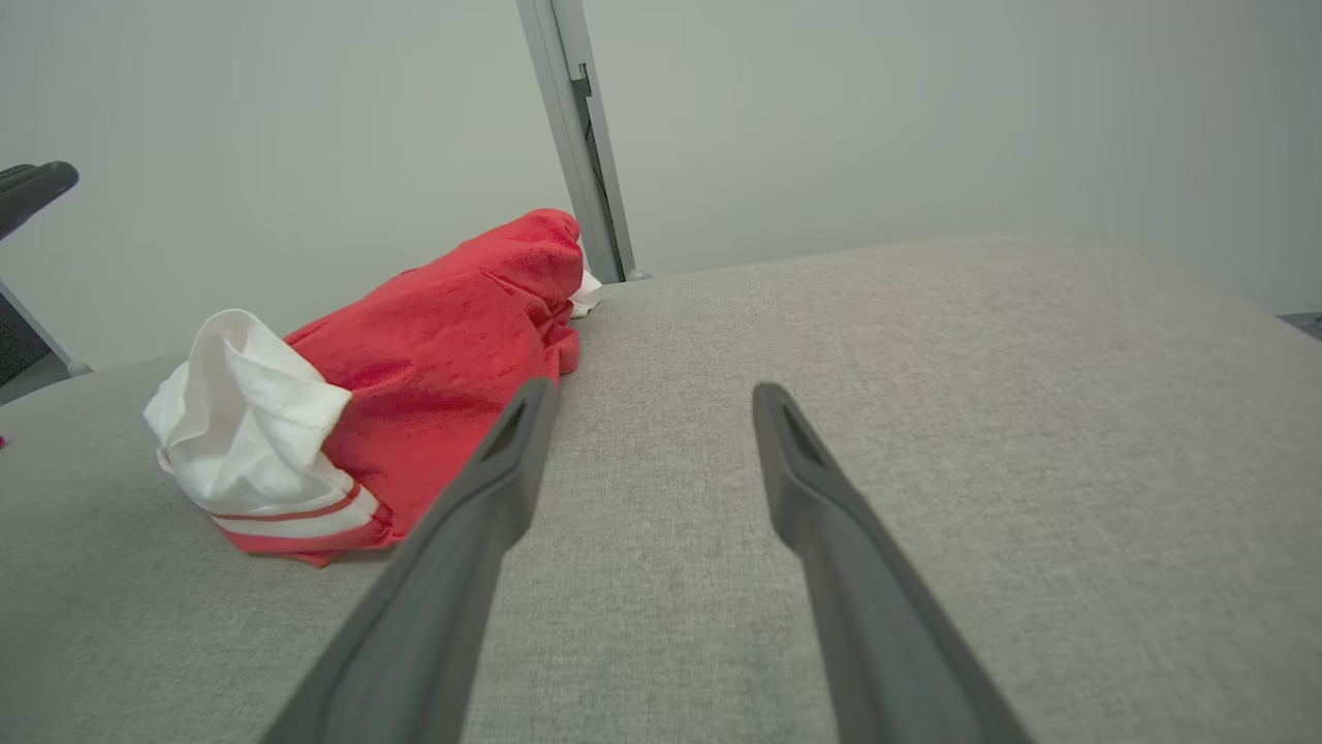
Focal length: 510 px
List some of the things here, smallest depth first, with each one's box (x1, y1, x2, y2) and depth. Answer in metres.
- white cloth: [145, 310, 377, 538]; 0.190 m
- red cloth: [258, 210, 583, 565]; 0.207 m

